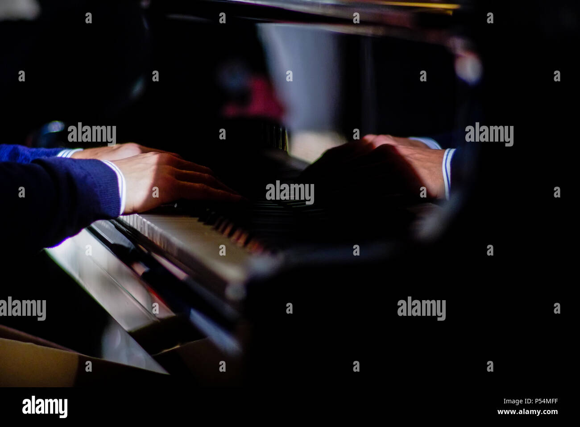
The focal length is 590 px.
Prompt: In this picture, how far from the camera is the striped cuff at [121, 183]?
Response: Roughly 88.8 centimetres.

